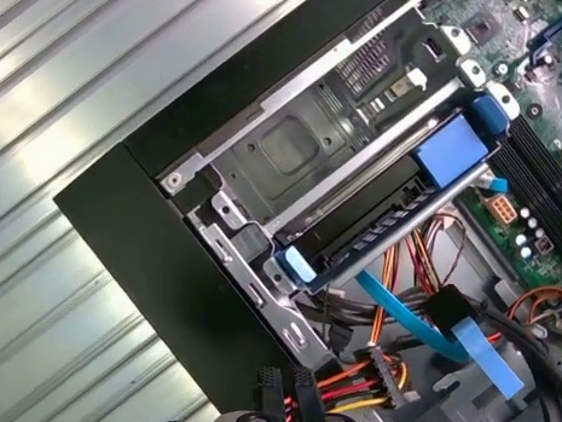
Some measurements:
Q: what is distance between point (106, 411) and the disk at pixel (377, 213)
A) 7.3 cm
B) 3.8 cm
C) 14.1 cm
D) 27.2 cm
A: D
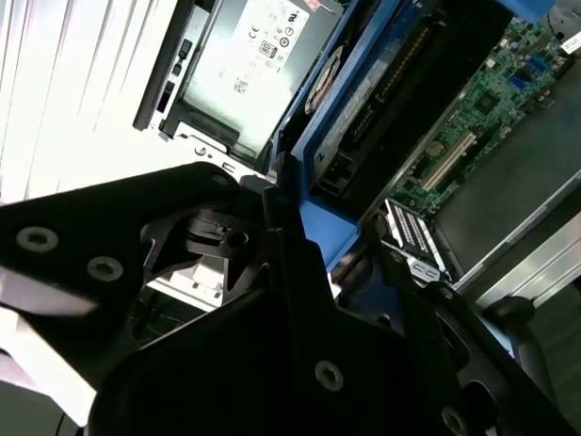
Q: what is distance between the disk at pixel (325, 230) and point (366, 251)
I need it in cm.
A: 1.7 cm
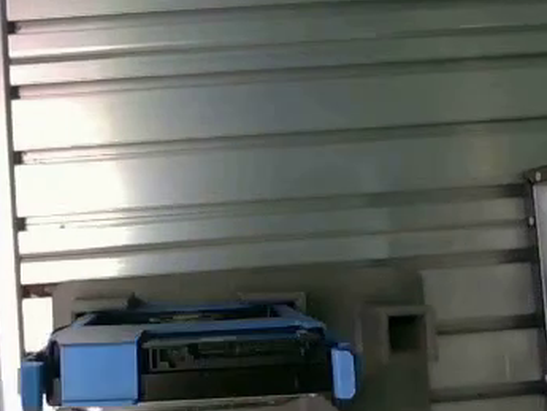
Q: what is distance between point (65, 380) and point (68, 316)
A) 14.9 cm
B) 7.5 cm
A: A
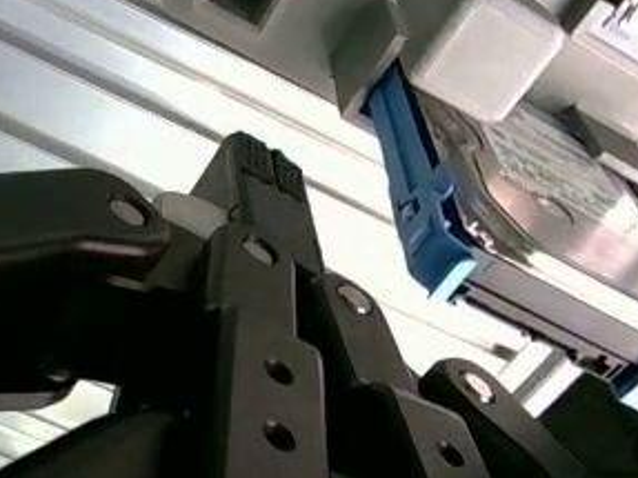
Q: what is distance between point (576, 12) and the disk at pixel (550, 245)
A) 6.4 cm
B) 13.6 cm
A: B
